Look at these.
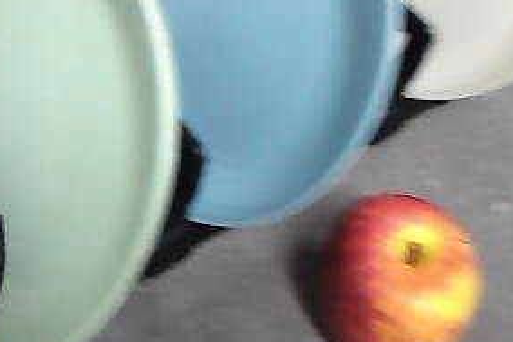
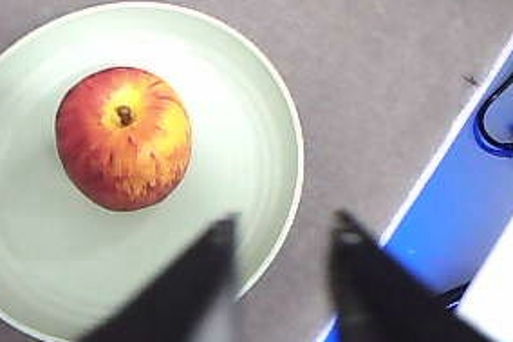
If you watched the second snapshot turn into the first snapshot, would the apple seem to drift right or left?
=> right
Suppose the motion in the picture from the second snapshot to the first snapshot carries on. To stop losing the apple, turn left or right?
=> right
